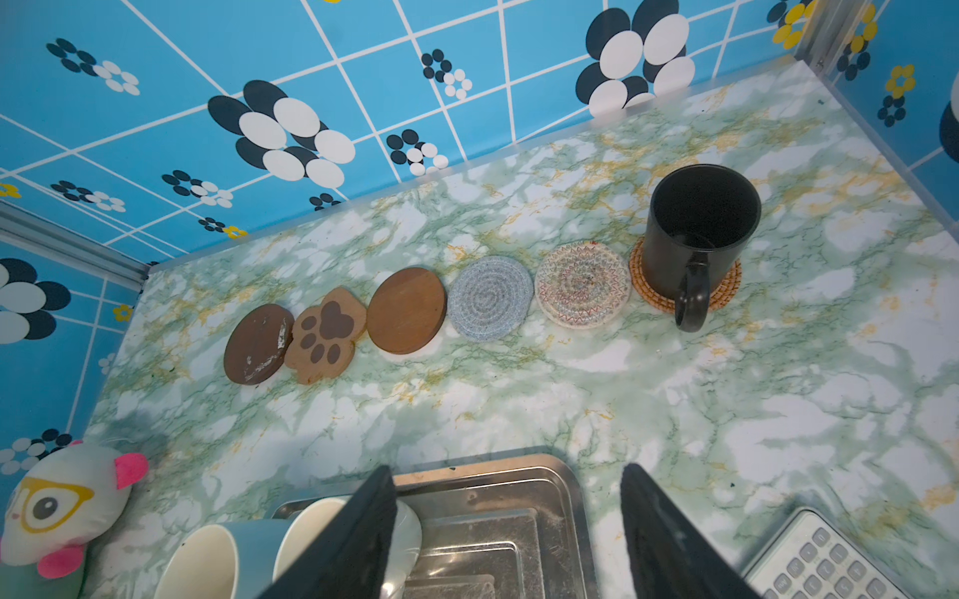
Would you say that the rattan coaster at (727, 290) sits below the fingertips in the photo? no
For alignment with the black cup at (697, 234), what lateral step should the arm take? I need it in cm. 20.4 to the right
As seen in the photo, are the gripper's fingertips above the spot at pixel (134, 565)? yes
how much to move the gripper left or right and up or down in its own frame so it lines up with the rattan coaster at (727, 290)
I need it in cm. 22.7 to the right, then 6.0 down
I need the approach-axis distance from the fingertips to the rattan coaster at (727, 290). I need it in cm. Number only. 24.1
